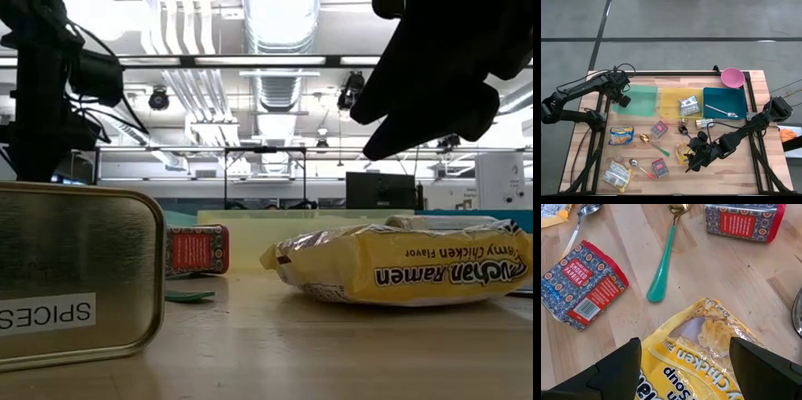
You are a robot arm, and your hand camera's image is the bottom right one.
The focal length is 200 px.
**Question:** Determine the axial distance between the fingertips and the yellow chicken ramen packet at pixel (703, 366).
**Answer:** Still 3.7cm.

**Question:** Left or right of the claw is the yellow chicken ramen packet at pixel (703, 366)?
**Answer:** The answer is right.

